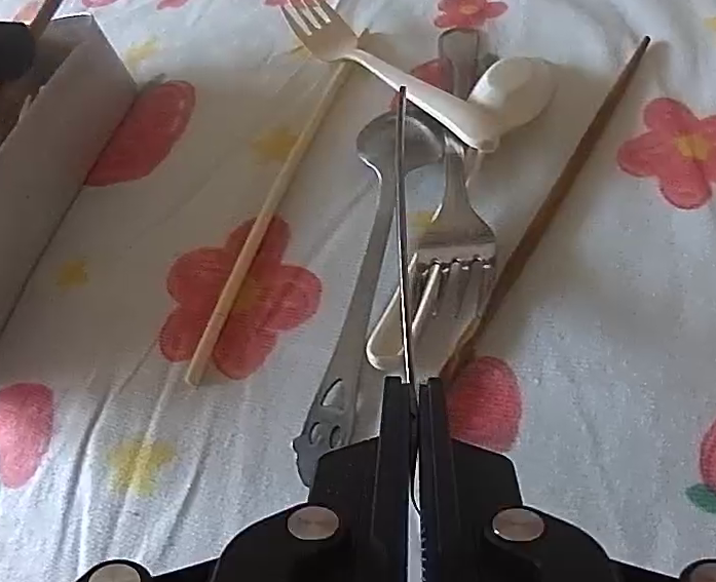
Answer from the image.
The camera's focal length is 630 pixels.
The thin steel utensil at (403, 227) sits 22.4 centimetres from the camera.
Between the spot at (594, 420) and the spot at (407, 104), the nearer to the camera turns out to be the spot at (594, 420).
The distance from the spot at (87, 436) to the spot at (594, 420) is 18.1 centimetres.
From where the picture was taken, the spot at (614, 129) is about 22.7 centimetres away.
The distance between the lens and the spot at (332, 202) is 24.8 centimetres.
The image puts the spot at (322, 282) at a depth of 22.9 centimetres.
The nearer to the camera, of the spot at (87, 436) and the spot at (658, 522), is the spot at (658, 522).
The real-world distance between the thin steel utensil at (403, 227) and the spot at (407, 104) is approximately 6.3 centimetres.
